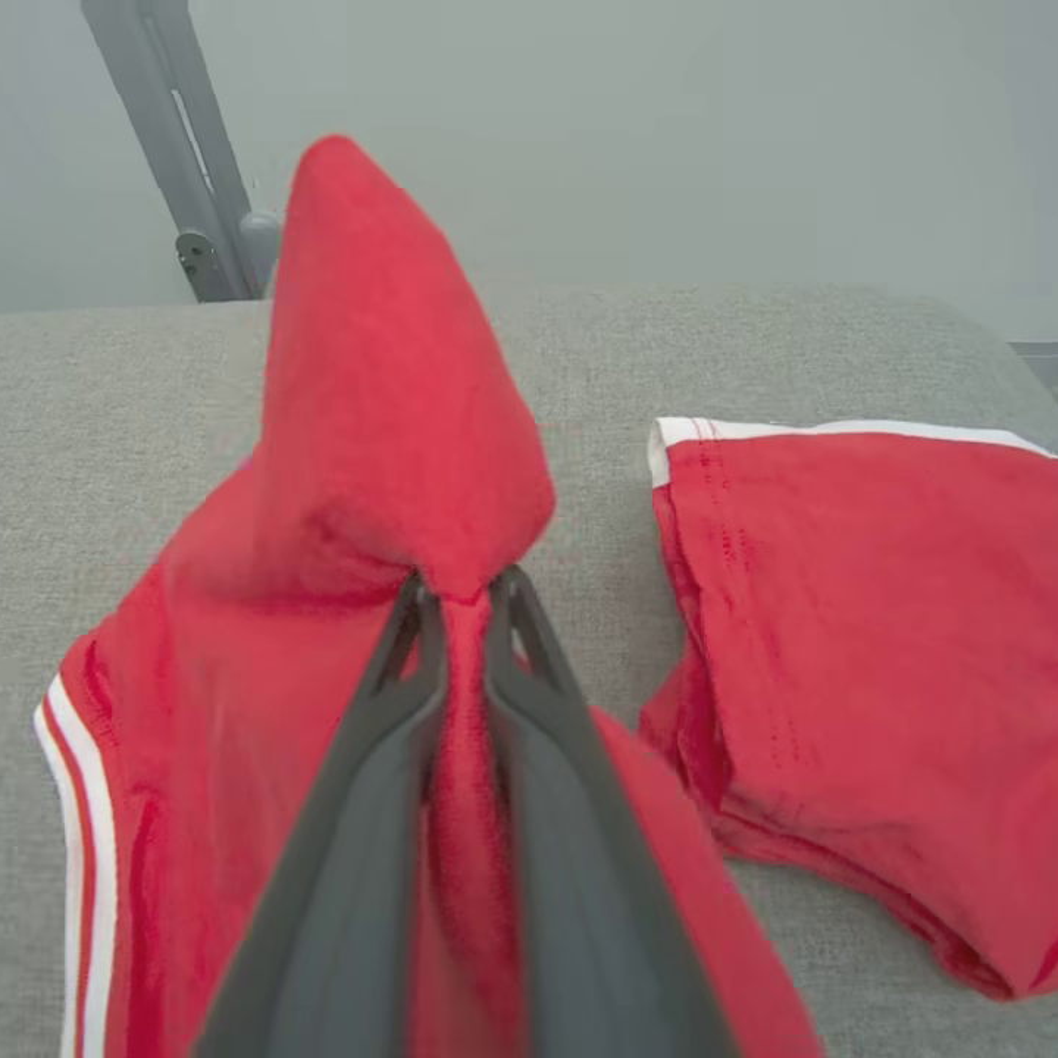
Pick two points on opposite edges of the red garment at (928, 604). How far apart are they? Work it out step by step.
True size ≈ 16.3 cm
Edge pixels: (922, 936), (932, 426)
Size in pixels = √((932 − 922)² + (936 − 426)²) = 510 px
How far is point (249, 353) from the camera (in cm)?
36.1
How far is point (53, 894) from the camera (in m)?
0.224
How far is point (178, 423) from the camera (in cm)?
33.1
